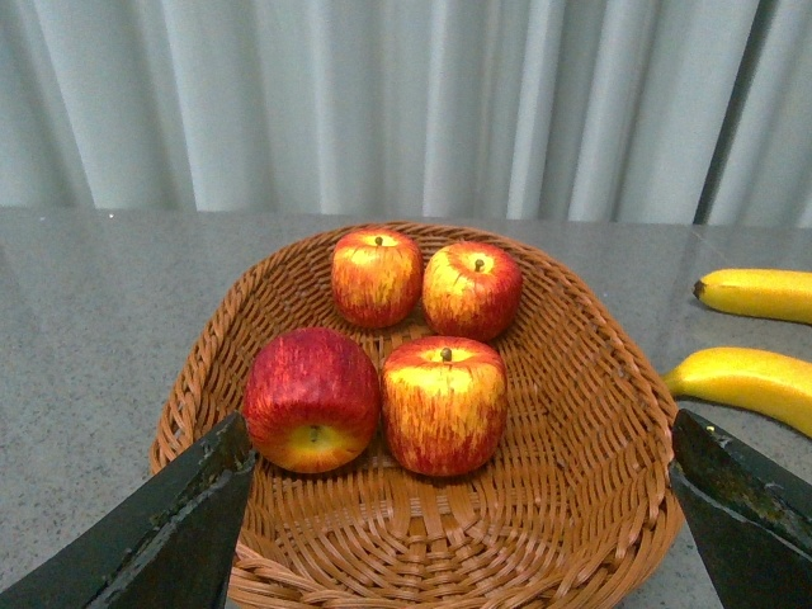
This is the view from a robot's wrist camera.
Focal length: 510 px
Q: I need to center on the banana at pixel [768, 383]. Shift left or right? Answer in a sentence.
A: With respect to the fingers, the banana at pixel [768, 383] is located on the right.
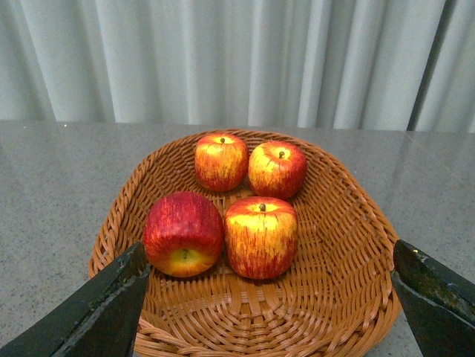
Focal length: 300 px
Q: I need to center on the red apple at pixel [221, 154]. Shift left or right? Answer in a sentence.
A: With respect to the fingers, the red apple at pixel [221, 154] is located on the left.
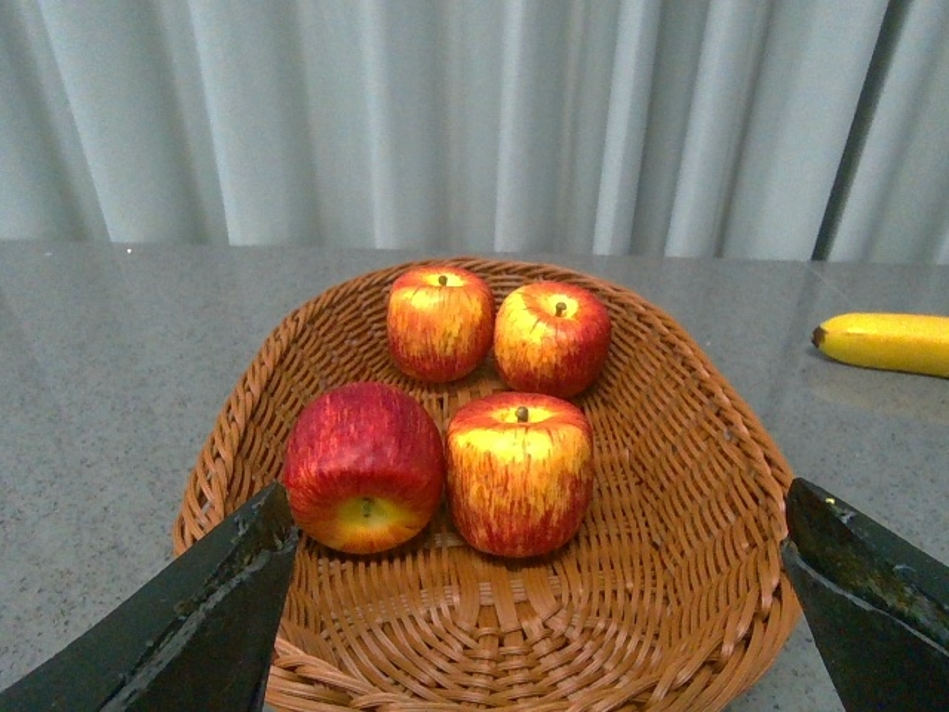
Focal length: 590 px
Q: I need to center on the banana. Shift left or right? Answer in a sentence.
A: With respect to the fingers, the banana is located on the right.
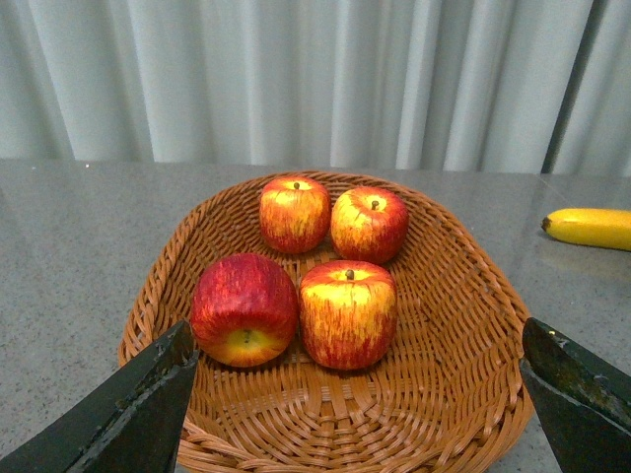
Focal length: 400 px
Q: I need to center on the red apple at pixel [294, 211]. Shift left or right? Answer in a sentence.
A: With respect to the fingers, the red apple at pixel [294, 211] is located on the left.
